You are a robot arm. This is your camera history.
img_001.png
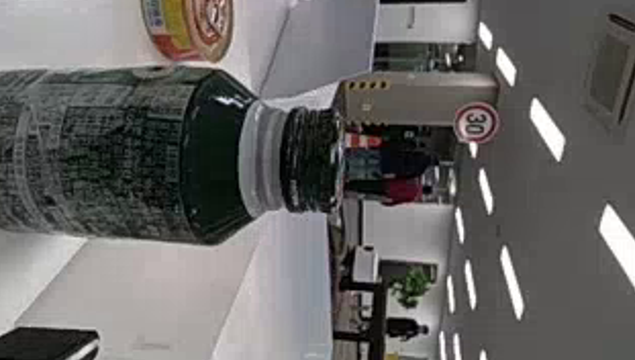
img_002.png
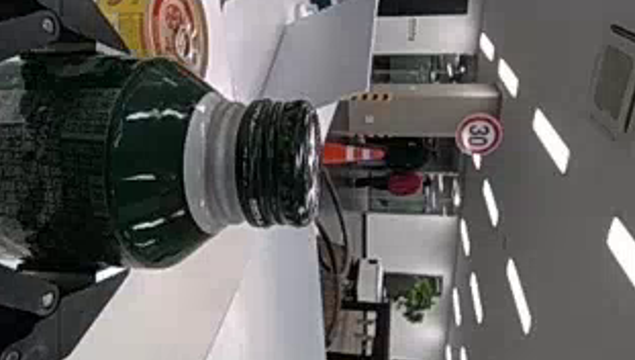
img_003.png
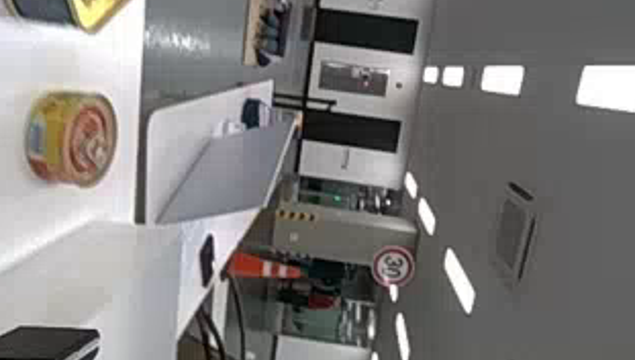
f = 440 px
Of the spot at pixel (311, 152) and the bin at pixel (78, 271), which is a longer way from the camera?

the spot at pixel (311, 152)

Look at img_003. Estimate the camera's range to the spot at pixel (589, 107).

3.2 metres

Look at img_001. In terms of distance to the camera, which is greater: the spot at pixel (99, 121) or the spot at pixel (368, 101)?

the spot at pixel (368, 101)

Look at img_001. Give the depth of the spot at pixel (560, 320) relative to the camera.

4.8 metres

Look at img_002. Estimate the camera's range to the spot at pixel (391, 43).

11.1 metres

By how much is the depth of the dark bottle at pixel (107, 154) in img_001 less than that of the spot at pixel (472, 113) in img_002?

8.1 metres

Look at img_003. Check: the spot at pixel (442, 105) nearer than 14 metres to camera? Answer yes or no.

yes

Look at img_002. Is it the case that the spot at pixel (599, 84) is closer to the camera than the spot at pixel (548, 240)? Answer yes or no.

yes

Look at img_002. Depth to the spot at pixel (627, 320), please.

3.5 metres

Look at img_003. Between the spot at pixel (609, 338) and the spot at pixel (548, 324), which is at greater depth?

the spot at pixel (548, 324)

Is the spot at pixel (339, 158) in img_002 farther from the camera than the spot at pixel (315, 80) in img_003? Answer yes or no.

no

